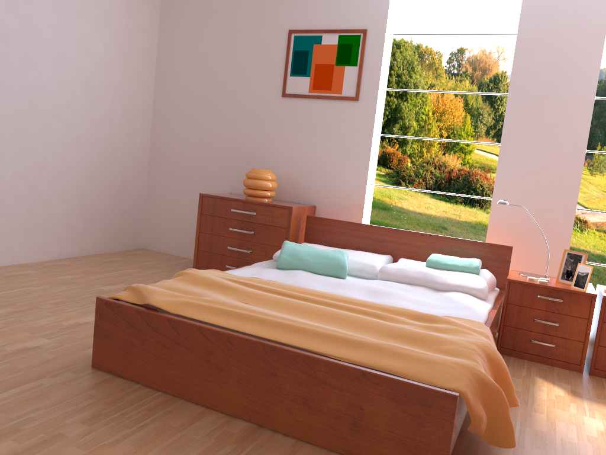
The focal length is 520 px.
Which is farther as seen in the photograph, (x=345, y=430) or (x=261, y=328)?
(x=261, y=328)

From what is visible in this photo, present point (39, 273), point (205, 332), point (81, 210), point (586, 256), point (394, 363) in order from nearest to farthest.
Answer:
point (394, 363), point (205, 332), point (586, 256), point (39, 273), point (81, 210)

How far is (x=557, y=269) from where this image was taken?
134 inches

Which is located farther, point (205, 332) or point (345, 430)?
point (205, 332)

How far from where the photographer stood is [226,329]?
6.28 ft

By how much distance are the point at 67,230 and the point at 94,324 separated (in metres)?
2.22

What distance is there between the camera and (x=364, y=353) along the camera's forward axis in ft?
5.70

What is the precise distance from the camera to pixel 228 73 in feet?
14.4

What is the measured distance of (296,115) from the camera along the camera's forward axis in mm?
4133

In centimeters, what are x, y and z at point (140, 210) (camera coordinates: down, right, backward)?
(-16, -148, -478)

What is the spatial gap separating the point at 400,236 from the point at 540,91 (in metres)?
1.29

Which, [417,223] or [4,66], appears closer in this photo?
[4,66]

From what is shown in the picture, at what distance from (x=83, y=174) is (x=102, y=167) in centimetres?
19

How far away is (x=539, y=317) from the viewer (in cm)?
283

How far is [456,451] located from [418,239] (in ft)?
6.15

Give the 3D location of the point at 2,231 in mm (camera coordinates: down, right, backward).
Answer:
(30, -2056, -3585)

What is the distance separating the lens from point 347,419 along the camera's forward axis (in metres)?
1.67

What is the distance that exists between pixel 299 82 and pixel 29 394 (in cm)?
298

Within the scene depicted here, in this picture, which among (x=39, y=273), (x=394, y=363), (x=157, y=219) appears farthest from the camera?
(x=157, y=219)

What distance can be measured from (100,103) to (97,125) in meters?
0.17

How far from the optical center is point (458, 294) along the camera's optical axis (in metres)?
2.81

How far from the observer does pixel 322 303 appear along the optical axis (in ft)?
7.36

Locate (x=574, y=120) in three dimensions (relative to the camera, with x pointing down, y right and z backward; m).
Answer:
(-0.68, 1.72, -3.32)
